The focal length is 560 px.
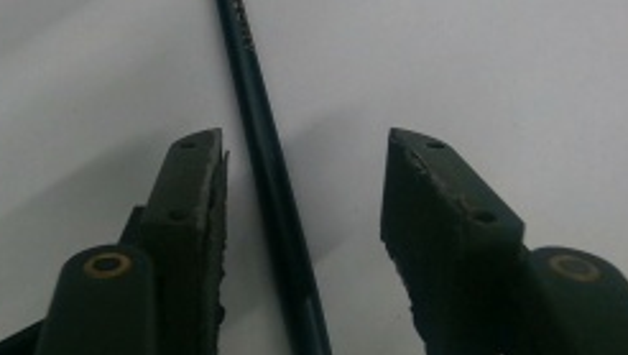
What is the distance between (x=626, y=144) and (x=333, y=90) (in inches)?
2.89

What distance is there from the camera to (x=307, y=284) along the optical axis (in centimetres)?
12.3

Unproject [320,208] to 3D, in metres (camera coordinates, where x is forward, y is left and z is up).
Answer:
(0.128, -0.001, -0.007)

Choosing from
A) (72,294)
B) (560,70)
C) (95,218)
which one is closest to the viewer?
(72,294)

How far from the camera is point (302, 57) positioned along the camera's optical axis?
0.427 feet

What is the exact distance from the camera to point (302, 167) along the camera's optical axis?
0.419 feet

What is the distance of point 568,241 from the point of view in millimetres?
137

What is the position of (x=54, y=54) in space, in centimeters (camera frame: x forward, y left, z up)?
(12.0, 5.9, 2.8)

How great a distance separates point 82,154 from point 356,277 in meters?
0.07

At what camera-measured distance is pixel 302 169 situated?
0.419 feet

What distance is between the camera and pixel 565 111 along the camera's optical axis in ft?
0.46

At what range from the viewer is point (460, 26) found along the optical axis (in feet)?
0.45

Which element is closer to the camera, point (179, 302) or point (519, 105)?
point (179, 302)

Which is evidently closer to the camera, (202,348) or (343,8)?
(202,348)

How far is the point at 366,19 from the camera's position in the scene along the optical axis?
13.4cm

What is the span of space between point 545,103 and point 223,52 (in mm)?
79

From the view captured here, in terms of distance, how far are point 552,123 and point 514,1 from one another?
3.2cm

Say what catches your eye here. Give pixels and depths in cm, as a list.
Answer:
- dark-handled brush (261, 123): 12.4 cm
